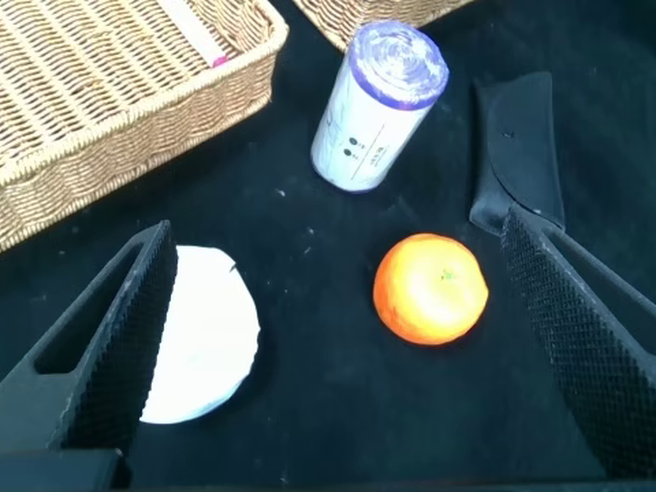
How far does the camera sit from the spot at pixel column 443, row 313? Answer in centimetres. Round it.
28 cm

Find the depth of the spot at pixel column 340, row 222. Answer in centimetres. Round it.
34 cm

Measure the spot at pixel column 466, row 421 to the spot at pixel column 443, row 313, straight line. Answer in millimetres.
81 mm

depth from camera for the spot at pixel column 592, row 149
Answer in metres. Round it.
0.45 m

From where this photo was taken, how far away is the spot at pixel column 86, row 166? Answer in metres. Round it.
0.26 m

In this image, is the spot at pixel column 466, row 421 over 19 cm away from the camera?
Yes

